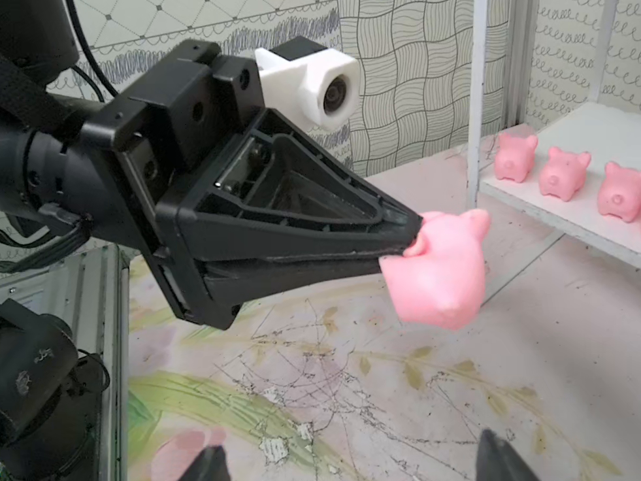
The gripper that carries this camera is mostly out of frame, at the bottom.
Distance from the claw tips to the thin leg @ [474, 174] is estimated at 32 centimeters.
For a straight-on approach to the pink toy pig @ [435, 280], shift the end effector 3 centimeters right and 1 centimeter up.
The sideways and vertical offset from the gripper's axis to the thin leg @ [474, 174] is 11 centimeters right and 5 centimeters down.
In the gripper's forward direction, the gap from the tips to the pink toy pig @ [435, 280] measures 6 centimeters.
